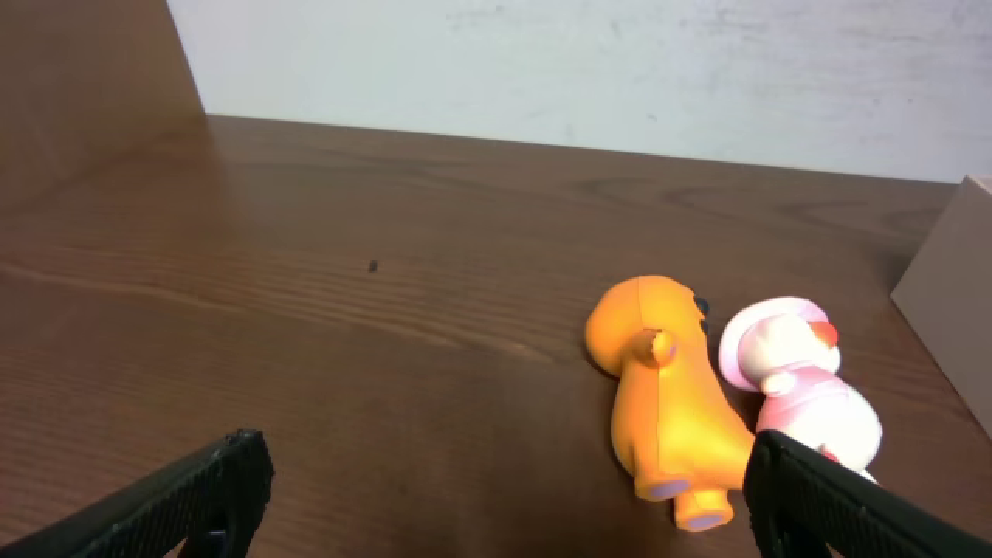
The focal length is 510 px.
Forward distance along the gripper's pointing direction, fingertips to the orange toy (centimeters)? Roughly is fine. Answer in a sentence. The remaining forward travel before the fingers are even with the orange toy is 10 cm.
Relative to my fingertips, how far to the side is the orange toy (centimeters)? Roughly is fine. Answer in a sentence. With respect to the gripper tips, the lateral displacement of the orange toy is 8 cm right.
